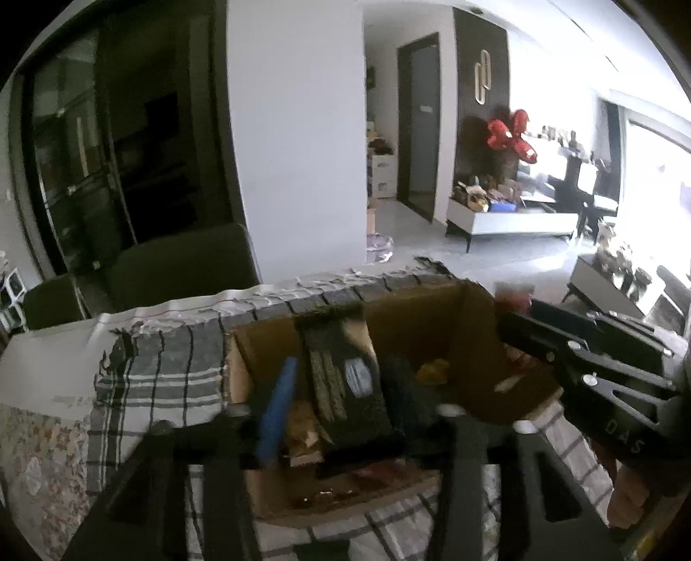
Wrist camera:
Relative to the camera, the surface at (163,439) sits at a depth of 5.8 cm.
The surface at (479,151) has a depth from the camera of 194.4 cm.
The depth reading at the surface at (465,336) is 26.6 cm.
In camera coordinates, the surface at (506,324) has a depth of 12.3 cm.
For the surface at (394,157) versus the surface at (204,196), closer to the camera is the surface at (204,196).
